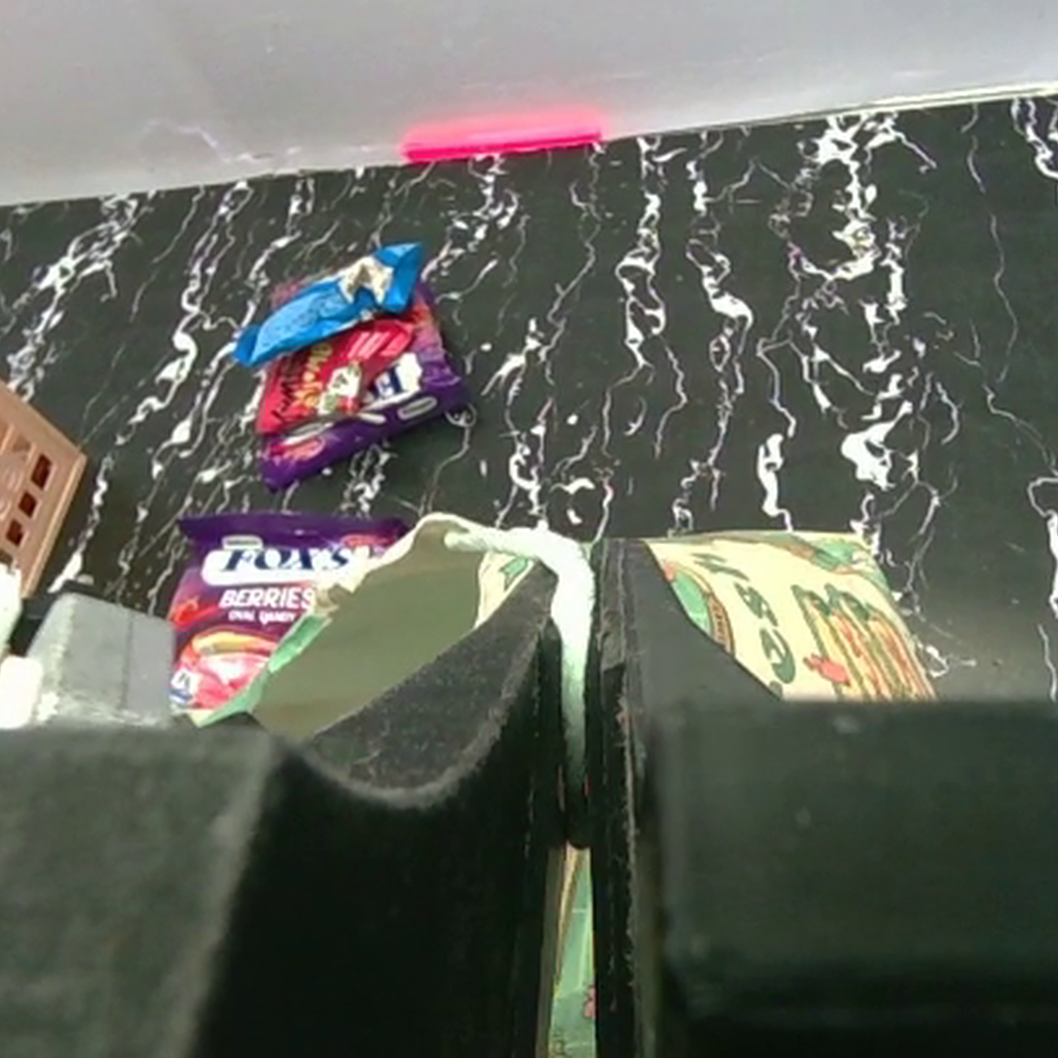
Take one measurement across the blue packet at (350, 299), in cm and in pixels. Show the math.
Real size ≈ 12.2 cm
Endpoints: (235, 357), (421, 264)
Size in the image = √((421 − 235)² + (357 − 264)²) = 208 px
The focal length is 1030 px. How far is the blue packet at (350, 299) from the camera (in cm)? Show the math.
Distance from the camera = focal length × real size / size in the image = 1030 × 12.2 / 208 = 60.4 cm
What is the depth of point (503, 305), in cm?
67.3
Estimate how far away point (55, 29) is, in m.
0.756
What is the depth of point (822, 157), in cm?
69.4
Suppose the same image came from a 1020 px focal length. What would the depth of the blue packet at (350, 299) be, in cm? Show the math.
Distance from the camera = focal length × real size / size in the image = 1020 × 12.2 / 208 = 59.8 cm
